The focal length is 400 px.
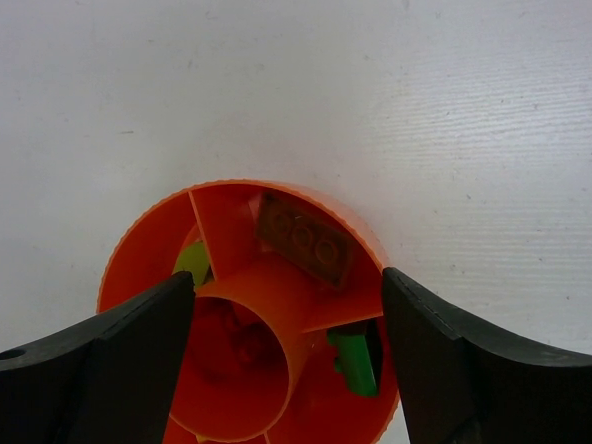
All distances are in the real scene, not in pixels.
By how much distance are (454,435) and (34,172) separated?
0.336 metres

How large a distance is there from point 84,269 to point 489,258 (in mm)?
289

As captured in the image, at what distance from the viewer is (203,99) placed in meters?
0.270

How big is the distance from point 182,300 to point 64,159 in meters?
0.225

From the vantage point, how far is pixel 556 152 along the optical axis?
0.227 metres

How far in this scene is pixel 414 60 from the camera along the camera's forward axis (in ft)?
0.782

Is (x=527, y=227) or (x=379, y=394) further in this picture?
(x=527, y=227)

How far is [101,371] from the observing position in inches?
3.17

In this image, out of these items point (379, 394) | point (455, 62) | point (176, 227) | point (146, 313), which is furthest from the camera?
point (455, 62)

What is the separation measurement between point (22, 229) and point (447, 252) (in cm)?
31.9

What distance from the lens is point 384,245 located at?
0.832 ft

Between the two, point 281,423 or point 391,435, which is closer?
point 281,423

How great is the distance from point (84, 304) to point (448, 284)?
26.9 centimetres

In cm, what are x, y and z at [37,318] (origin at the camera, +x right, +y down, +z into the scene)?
(-21.0, 7.8, 31.9)

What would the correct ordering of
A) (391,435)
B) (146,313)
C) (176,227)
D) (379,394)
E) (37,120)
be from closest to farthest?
(146,313), (379,394), (176,227), (391,435), (37,120)

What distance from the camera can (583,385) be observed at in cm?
4.5

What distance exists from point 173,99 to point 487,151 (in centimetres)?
20.8

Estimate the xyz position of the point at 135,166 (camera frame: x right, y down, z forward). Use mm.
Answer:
(-116, -40, 286)

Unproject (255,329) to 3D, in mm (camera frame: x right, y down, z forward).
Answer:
(-20, 52, 191)

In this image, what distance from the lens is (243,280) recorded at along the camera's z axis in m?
0.173

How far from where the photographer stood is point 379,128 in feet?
0.810

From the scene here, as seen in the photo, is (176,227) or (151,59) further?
(151,59)

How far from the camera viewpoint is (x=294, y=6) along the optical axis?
25.1 centimetres
